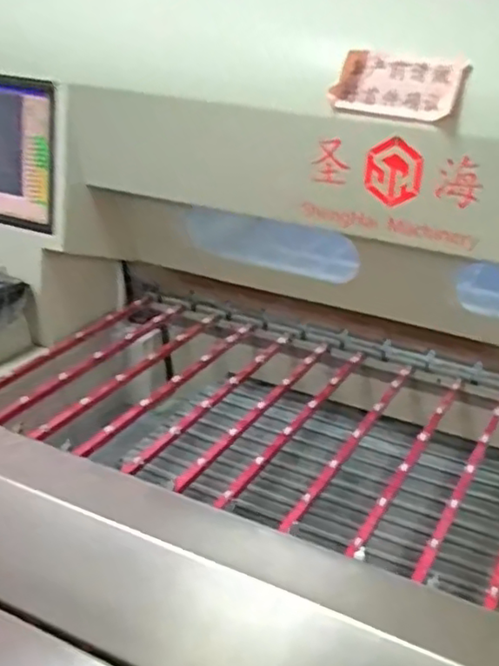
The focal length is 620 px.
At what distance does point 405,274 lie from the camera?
1227mm

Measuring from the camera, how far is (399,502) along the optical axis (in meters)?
1.077

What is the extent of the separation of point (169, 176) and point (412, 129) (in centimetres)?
50.0

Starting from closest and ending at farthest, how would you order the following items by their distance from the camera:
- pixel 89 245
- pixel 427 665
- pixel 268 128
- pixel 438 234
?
pixel 427 665
pixel 438 234
pixel 268 128
pixel 89 245

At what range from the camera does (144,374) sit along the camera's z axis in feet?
4.334

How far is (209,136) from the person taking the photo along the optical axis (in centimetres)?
125.9

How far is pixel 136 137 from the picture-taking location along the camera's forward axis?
1279 millimetres

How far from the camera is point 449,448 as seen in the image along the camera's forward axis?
1.232 metres

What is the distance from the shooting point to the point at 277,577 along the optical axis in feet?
2.228

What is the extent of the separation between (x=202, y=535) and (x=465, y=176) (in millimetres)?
647

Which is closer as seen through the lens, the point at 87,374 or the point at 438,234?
the point at 438,234

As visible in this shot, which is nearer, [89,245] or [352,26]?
[352,26]

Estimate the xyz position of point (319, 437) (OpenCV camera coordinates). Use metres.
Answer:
(0.153, 0.230, 1.322)

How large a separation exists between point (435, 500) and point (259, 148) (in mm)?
721

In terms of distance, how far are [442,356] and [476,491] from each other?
0.283m

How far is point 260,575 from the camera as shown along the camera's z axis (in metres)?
0.687

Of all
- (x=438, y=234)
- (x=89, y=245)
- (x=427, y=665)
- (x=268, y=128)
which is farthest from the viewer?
(x=89, y=245)

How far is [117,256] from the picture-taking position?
1.453m

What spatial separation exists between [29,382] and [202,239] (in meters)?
0.639

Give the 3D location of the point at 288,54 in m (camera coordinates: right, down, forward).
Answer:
(0.084, -0.507, 1.338)

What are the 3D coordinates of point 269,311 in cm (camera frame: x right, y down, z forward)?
(4.8, -3.5, 140.9)

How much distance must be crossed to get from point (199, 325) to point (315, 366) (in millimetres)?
286

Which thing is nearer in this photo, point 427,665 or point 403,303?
point 427,665
